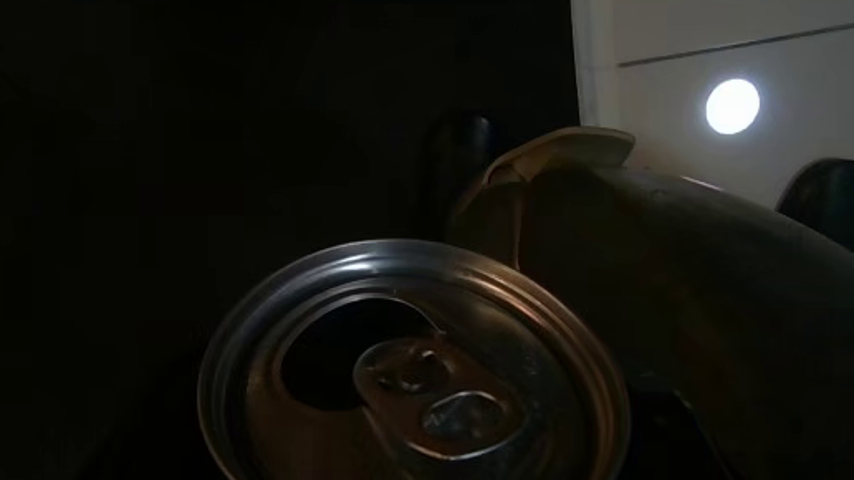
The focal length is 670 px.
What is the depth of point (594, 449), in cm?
7.3
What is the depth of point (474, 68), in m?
0.52
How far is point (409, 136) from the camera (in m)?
0.53
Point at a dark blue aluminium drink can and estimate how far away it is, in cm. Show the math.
Pixel: (412, 414)
Edge pixels: (219, 465), (619, 465)
Size in pixels = 619 - 219 = 400 px
True size: about 4.2 cm
Distance from the camera = focal length * true size / size in pixels = 670 * 4.2 / 400 = 7.0 cm
